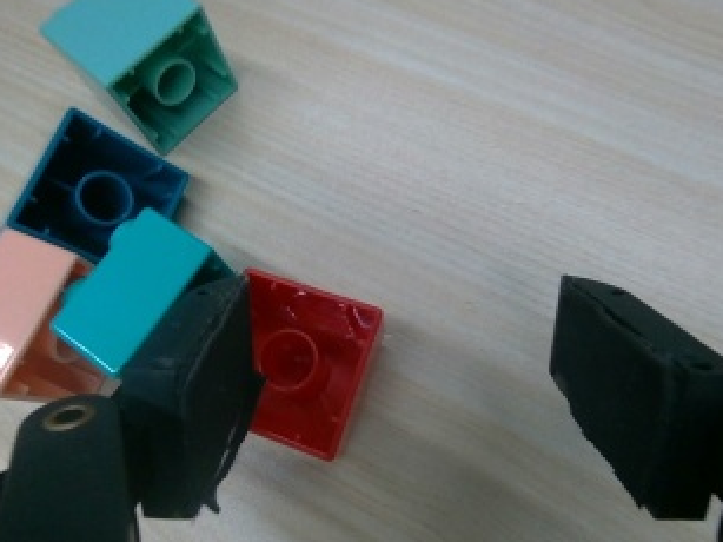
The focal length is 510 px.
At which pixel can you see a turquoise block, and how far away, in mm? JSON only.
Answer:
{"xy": [135, 288], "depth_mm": 103}

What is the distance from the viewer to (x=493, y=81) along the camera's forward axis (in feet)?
0.491

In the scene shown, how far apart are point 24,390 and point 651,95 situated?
173mm

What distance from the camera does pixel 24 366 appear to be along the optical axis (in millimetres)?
103

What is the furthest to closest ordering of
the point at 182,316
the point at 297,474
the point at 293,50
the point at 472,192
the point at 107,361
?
the point at 293,50 > the point at 472,192 > the point at 297,474 > the point at 107,361 > the point at 182,316

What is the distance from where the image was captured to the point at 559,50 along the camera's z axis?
0.152 m

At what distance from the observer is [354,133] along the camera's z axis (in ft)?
0.484

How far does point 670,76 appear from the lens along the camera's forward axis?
0.146 metres

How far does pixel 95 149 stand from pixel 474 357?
0.353ft

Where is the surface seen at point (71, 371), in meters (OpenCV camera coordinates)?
(-0.066, 0.023, 0.116)

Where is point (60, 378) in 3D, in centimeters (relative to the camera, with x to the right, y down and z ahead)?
(-6.7, 2.4, 11.3)

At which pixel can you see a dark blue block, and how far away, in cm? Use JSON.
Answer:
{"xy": [97, 199], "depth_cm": 12.9}

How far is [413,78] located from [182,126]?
0.227ft

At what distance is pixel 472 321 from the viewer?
0.127m

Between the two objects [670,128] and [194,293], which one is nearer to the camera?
[194,293]

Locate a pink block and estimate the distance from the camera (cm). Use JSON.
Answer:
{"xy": [3, 321], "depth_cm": 10.3}

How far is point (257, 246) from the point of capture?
0.138 metres

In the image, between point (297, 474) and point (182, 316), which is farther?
point (297, 474)

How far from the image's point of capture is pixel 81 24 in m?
0.127

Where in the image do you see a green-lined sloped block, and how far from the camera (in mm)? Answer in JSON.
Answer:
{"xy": [149, 64], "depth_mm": 131}

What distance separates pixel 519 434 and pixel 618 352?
0.049m
